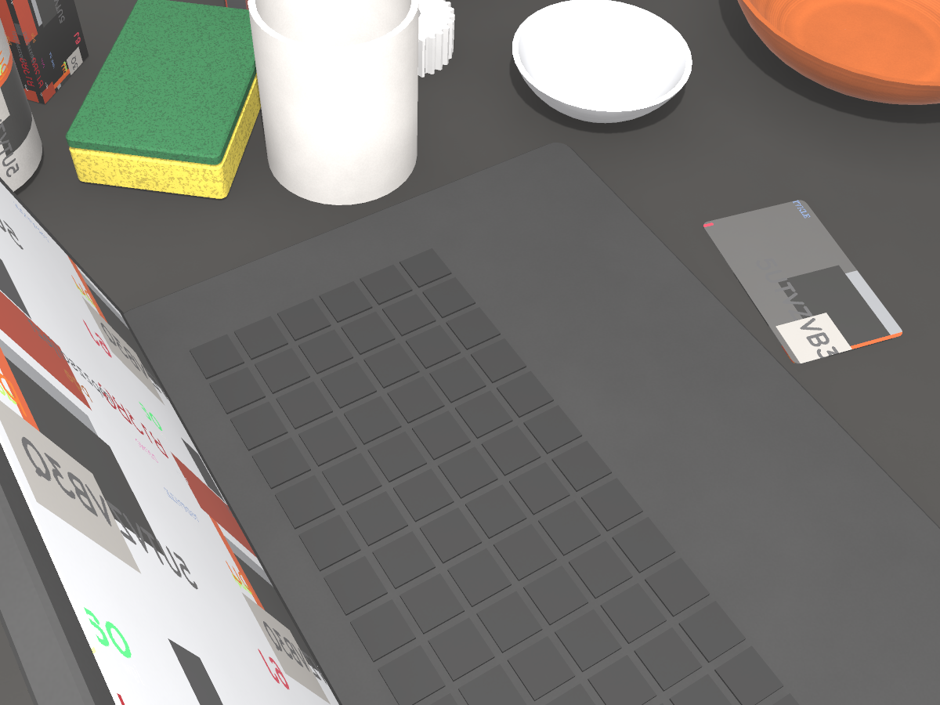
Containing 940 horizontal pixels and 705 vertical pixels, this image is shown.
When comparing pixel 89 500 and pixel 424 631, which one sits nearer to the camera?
pixel 89 500

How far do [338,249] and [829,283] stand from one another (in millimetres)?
216

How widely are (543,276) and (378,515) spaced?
13.4 cm

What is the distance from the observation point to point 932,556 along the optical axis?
402 millimetres

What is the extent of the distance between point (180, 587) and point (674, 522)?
0.678ft

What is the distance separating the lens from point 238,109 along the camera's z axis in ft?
1.677

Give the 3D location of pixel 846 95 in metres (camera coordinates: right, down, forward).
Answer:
(0.194, -0.132, 0.579)

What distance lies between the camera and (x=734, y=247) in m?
0.507

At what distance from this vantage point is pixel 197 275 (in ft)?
1.587

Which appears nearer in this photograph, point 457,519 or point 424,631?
point 424,631

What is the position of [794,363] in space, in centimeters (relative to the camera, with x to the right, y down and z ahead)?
(13.5, 0.4, 46.8)

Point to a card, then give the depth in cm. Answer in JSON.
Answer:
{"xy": [801, 282], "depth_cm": 49.6}

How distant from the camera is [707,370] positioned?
449 millimetres

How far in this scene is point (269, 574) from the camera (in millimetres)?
386

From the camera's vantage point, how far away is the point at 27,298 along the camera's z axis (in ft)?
0.966

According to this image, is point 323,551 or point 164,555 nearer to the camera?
point 164,555

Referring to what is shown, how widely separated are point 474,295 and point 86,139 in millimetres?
185

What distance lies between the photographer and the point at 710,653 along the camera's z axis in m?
0.374
